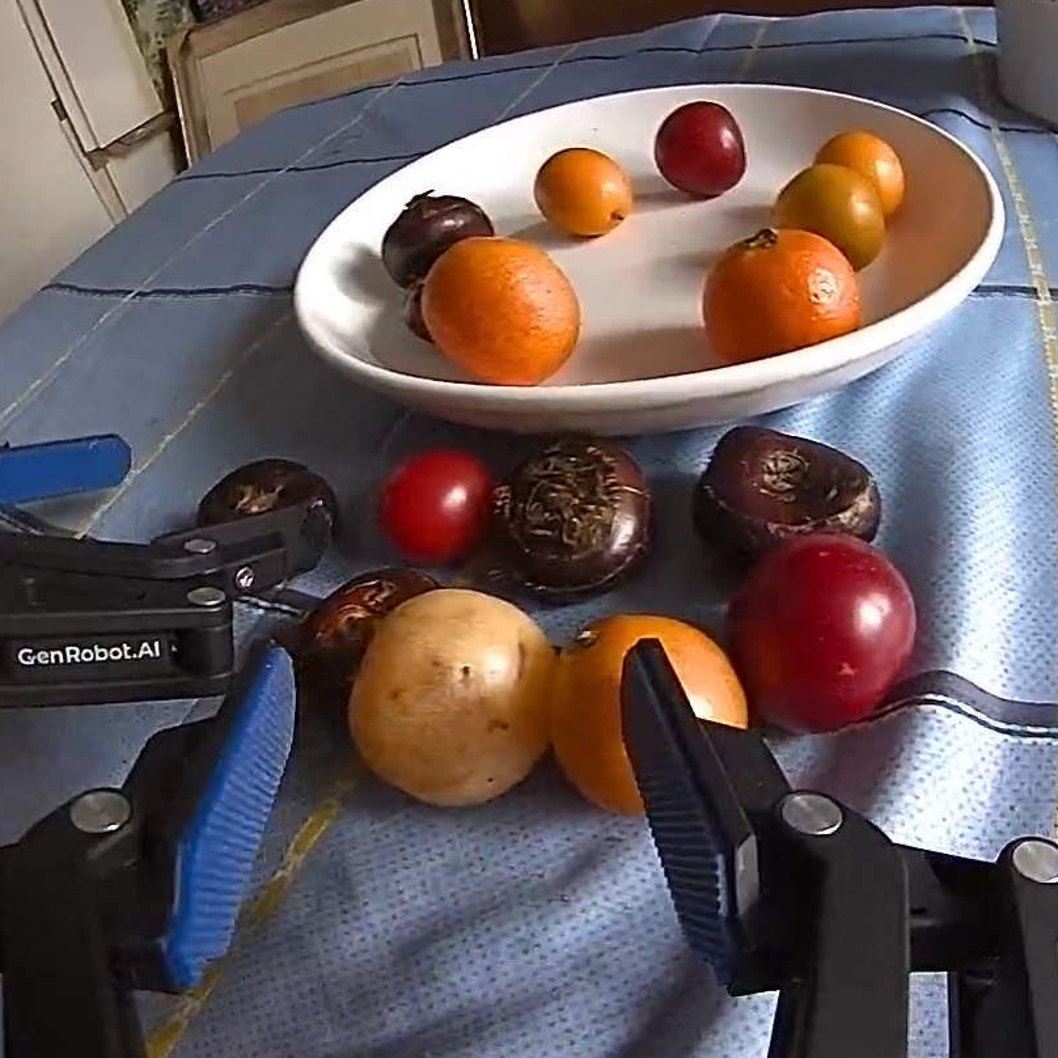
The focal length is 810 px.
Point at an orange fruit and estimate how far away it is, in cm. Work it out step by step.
Pixel: (502, 304)
Edge pixels: (441, 255), (563, 363)
Apparent span = sqrt((563 - 441)^2 + (363 - 255)^2) = 163 px
Physical span ≈ 4.7 cm
Depth = focal length * physical span / apparent span = 810 * 4.7 / 163 = 23.4 cm
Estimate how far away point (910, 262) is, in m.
0.236
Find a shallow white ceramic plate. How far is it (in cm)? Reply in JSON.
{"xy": [625, 328], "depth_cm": 26.2}
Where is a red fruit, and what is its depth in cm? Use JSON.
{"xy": [821, 623], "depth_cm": 13.3}
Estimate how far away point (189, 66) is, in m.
1.385
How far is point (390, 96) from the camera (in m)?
0.644
